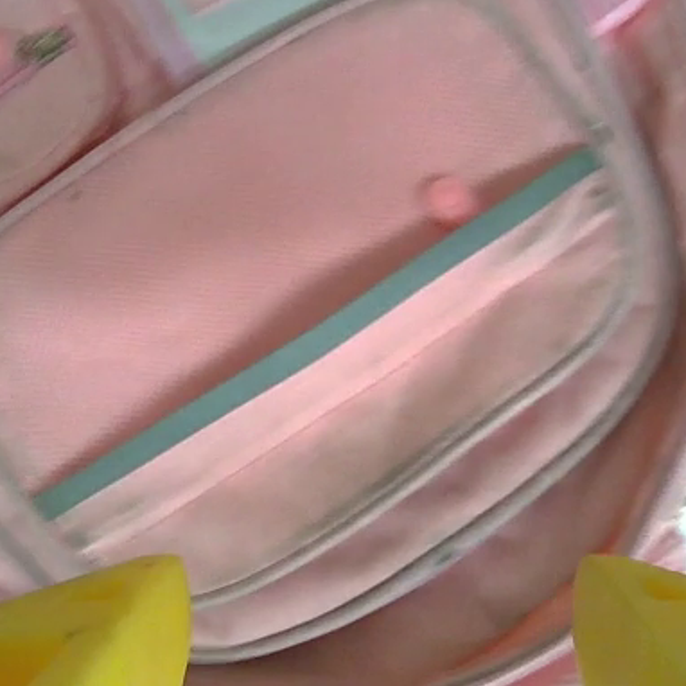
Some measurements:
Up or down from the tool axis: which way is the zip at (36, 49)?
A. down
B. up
B. up
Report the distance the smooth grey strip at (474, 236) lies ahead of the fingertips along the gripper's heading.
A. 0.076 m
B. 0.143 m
B. 0.143 m
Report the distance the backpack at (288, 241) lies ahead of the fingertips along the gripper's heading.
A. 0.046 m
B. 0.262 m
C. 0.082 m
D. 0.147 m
D. 0.147 m
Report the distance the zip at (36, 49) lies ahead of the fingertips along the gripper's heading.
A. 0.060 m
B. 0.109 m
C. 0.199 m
C. 0.199 m
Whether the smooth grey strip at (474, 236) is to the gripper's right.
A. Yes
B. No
A. Yes
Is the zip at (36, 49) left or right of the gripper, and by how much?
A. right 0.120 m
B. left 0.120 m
B. left 0.120 m
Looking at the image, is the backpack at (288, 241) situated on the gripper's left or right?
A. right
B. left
B. left
